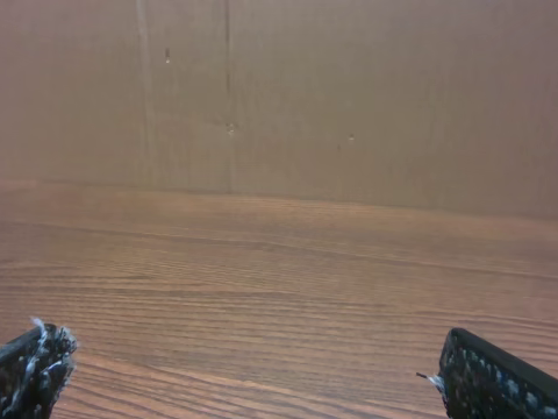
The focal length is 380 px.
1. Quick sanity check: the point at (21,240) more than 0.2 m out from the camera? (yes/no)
yes
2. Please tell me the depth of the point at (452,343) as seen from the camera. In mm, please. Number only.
94
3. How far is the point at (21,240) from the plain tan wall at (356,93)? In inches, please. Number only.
20.5
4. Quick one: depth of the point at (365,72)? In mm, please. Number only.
554
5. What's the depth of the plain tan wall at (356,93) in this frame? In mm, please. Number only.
567
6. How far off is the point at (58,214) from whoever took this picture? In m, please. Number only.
0.569
